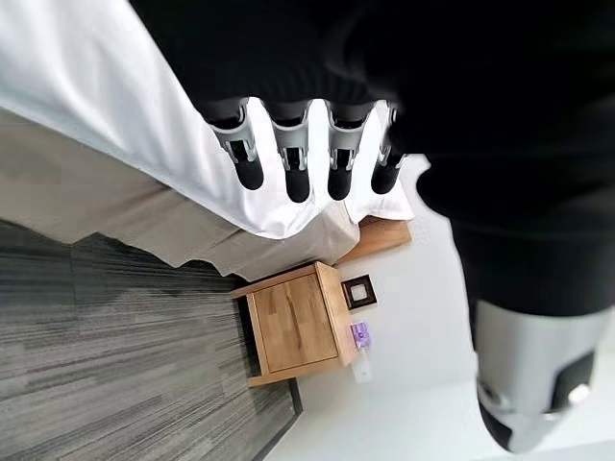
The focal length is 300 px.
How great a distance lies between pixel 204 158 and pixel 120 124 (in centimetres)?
8.4

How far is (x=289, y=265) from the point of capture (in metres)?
1.11

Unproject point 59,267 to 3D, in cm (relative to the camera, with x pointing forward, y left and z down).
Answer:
(63.4, 53.6, 4.1)

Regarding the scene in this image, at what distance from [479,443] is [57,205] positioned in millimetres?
1005

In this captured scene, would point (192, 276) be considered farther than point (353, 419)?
No

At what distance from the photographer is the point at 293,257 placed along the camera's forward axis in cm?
103.3

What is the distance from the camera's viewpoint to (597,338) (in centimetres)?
6.0

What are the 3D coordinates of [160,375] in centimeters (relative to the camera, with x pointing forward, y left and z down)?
(79.2, 40.2, 33.4)

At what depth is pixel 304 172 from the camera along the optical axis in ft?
0.54

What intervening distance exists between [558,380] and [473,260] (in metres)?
0.03

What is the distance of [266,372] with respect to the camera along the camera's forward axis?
109.6 centimetres

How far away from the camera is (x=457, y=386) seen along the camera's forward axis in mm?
1155

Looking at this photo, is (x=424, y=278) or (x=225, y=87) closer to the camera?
(x=225, y=87)

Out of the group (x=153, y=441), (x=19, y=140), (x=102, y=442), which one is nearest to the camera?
(x=19, y=140)

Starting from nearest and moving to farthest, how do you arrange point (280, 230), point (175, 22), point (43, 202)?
point (175, 22) < point (43, 202) < point (280, 230)

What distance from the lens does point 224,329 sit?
3.547ft

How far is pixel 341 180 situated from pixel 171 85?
20.8 centimetres

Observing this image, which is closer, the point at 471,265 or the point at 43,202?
the point at 471,265

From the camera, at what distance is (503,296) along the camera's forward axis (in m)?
0.06

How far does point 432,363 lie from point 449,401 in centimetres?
17.7

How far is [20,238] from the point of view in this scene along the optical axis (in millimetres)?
583

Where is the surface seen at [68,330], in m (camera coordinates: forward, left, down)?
(0.616, 0.502, 0.170)

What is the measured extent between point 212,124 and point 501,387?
124mm
